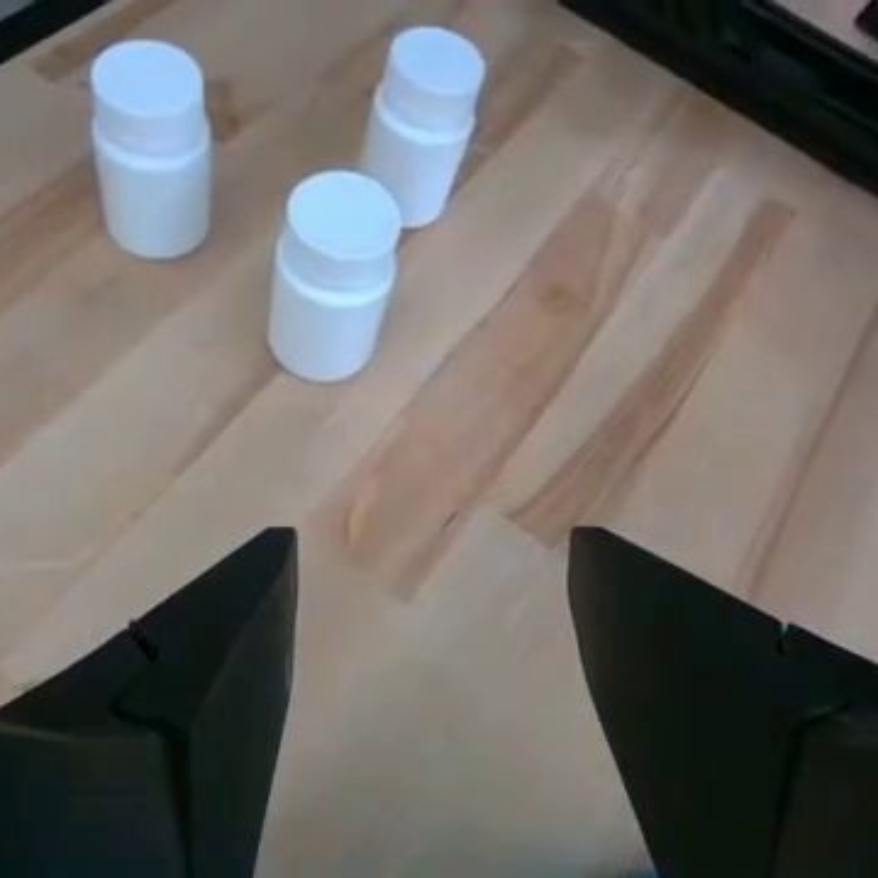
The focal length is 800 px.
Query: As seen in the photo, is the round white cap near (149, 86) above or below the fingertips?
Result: Above
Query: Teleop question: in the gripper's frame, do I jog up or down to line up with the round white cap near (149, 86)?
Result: Up
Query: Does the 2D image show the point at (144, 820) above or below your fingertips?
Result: Below
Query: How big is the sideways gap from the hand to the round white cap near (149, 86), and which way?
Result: Left: 8.3 centimeters
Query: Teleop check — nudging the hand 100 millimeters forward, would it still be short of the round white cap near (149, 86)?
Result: Yes
